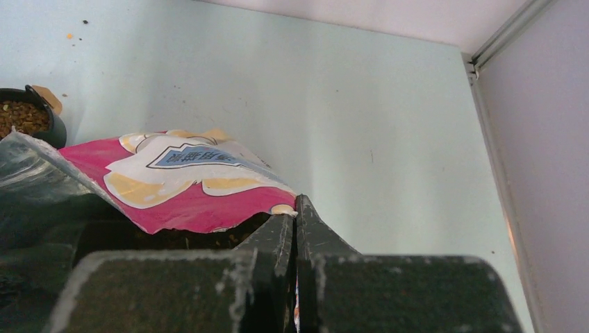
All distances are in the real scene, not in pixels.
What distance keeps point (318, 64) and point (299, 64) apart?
40 mm

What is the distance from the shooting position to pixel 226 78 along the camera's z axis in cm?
54.3

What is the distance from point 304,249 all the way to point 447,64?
0.72 metres

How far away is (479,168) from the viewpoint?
56.6 cm

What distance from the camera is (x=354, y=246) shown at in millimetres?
461

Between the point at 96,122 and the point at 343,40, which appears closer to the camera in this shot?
the point at 96,122

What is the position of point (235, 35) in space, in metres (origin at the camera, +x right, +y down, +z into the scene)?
(-0.122, -0.262, 0.586)

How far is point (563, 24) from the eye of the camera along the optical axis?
0.54 metres

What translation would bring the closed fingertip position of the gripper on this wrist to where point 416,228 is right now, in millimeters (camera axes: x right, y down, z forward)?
(197, 83, 342)

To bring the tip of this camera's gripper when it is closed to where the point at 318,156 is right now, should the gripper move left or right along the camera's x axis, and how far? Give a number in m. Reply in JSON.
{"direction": "right", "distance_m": 0.037}

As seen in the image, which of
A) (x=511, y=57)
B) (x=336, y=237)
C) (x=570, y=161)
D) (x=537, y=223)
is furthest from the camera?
(x=511, y=57)

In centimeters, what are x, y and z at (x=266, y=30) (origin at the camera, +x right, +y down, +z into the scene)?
(-6.2, -27.9, 60.6)

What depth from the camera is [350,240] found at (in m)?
0.46

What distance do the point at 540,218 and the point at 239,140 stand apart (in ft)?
1.83

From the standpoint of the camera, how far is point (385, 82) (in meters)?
0.61

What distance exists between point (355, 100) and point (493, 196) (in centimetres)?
31.1

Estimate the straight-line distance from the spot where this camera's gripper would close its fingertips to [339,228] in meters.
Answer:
0.34

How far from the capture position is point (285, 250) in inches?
3.25

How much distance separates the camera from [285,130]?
52.2 centimetres

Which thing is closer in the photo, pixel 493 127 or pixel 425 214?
pixel 425 214

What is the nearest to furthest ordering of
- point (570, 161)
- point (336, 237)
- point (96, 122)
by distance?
point (336, 237) → point (96, 122) → point (570, 161)

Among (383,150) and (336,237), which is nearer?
(336,237)

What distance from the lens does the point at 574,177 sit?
1.612 feet

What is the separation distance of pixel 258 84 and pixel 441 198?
0.39 m

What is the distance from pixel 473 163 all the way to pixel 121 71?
66.0 cm

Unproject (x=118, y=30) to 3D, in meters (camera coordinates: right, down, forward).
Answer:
(-0.328, -0.253, 0.542)

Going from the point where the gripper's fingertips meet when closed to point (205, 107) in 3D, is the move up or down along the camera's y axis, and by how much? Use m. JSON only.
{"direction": "up", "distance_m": 0.120}
